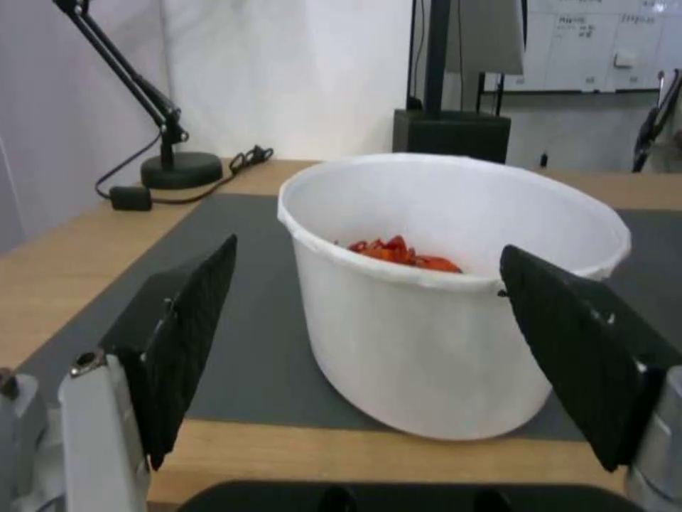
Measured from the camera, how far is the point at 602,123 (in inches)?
106.13

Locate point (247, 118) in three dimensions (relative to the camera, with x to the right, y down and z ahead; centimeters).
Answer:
(-21.1, -23.6, 77.7)

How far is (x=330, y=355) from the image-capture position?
0.227m

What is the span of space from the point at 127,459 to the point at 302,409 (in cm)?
17.8

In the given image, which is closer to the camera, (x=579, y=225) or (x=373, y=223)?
(x=579, y=225)

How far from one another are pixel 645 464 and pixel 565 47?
3.021 meters

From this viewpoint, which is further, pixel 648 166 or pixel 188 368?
pixel 648 166

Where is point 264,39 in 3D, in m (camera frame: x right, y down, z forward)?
(-0.163, -0.349, 0.733)

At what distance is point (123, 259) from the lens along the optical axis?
1.257ft

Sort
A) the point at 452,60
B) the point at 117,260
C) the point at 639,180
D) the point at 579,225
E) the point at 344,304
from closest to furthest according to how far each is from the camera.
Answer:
the point at 344,304, the point at 579,225, the point at 117,260, the point at 639,180, the point at 452,60

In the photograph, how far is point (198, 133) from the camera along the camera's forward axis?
2.596 feet

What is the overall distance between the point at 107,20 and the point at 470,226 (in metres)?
0.785

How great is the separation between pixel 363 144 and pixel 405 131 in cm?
15.8

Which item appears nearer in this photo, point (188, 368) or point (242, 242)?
point (188, 368)

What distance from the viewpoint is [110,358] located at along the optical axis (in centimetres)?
7.7

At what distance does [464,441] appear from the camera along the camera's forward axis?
0.711 feet

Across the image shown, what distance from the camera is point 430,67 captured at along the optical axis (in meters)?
0.850

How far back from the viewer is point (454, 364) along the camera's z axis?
0.186 m

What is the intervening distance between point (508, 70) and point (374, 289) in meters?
1.798

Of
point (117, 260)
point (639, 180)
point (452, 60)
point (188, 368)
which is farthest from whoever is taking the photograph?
point (452, 60)

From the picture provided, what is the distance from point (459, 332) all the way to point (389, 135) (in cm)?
64.6

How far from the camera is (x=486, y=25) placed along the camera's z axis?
1.611m

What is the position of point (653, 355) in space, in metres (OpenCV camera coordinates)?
(0.067, 0.016, 0.073)
